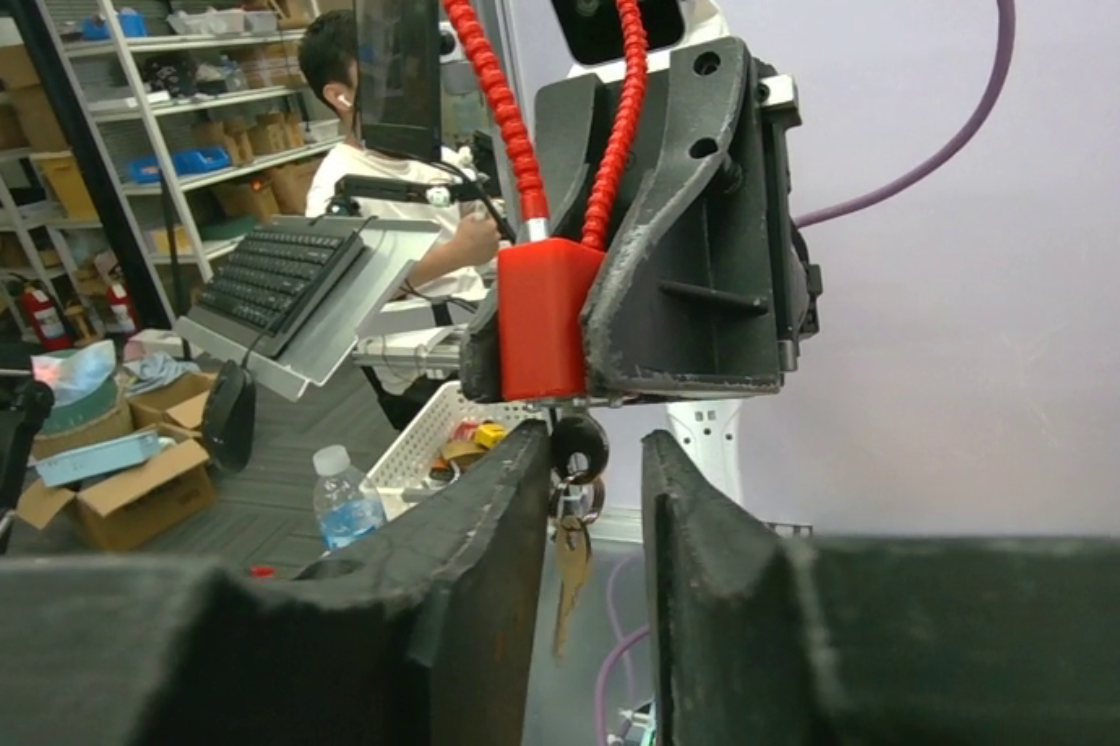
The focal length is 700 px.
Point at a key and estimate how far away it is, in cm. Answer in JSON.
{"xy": [575, 527], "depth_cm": 14.9}
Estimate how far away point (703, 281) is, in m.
0.19
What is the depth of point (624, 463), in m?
0.87
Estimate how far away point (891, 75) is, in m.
0.61
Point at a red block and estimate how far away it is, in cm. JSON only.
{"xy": [546, 268], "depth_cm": 13.2}
